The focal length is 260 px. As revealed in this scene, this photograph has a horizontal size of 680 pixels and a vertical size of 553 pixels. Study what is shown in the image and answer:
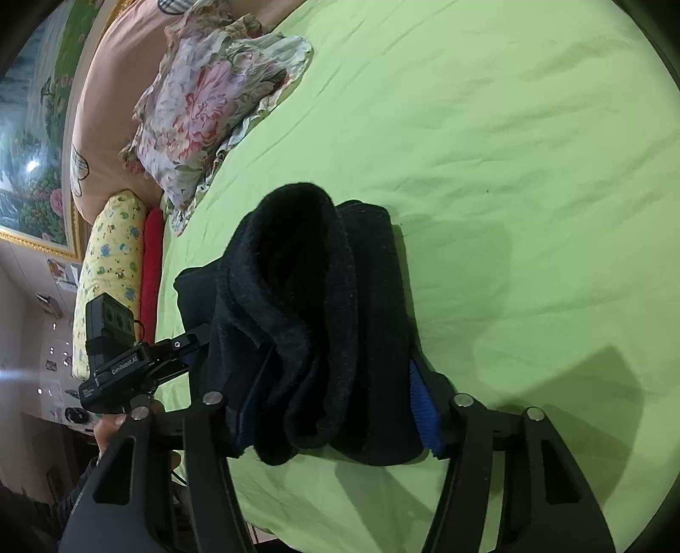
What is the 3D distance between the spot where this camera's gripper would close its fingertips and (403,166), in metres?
0.11

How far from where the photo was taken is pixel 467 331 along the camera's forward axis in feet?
0.32

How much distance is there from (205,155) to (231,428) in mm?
453

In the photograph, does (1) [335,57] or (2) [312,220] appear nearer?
(2) [312,220]

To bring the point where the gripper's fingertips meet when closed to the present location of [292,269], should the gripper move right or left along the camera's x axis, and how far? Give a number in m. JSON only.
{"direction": "left", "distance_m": 0.019}

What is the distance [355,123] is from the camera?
178mm

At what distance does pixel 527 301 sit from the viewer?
0.08m

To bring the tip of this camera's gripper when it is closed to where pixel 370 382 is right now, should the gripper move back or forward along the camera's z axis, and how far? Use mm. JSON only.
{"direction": "back", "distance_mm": 27}

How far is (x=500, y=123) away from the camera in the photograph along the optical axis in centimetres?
9.5

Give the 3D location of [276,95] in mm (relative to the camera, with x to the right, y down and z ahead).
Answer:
(-86, -259, 293)

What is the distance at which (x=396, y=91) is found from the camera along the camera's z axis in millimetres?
151

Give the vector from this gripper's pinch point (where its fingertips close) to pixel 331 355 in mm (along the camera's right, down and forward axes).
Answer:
(-3, -7, -29)

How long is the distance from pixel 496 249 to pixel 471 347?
0.04 meters

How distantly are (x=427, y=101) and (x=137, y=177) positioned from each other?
70.9cm

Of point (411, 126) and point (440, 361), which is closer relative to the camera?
point (440, 361)

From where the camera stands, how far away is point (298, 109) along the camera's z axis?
0.26 m

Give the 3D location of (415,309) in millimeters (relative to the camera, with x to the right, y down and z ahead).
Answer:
(36, 13, 117)

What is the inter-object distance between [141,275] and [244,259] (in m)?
0.66

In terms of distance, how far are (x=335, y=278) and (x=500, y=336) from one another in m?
0.07

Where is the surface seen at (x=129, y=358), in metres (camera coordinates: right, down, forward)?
(-0.175, 0.066, 0.161)

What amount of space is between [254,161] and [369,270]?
0.27m

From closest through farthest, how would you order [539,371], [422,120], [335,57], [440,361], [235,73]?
[539,371] → [440,361] → [422,120] → [335,57] → [235,73]

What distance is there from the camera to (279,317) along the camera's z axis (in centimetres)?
9.6

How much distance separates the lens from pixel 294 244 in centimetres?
10.5

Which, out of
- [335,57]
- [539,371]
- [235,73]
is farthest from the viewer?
[235,73]

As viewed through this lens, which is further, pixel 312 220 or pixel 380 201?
pixel 380 201

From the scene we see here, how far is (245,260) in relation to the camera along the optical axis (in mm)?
94
